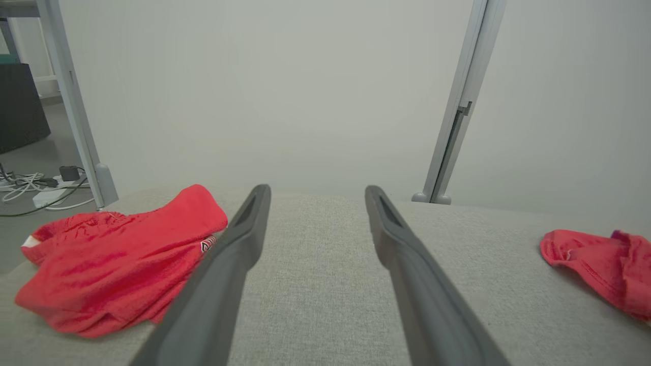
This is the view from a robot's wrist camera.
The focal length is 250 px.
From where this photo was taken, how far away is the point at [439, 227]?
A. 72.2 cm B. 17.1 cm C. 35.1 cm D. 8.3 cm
C. 35.1 cm
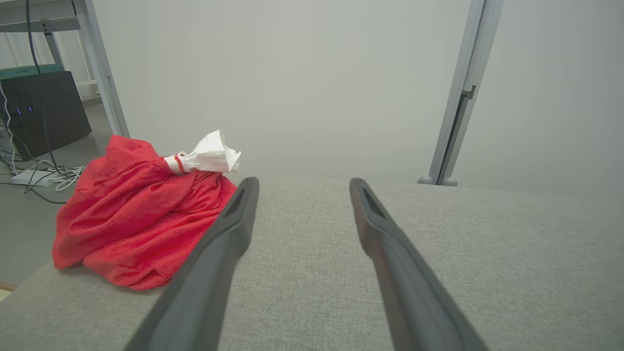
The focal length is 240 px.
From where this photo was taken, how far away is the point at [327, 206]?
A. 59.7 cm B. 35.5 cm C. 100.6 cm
B. 35.5 cm
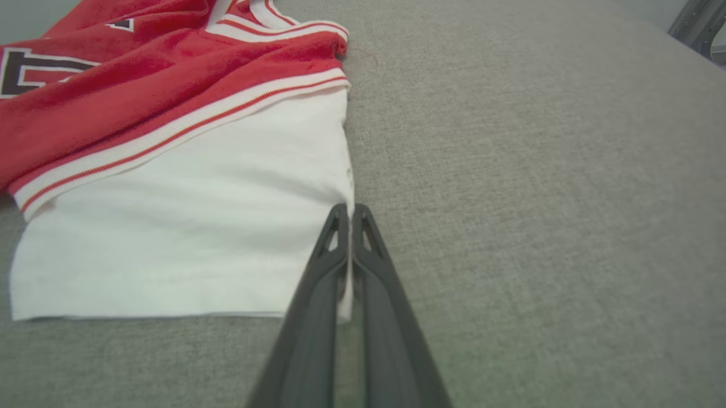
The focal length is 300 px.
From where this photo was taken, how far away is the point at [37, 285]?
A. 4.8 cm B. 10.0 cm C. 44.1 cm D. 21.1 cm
B. 10.0 cm
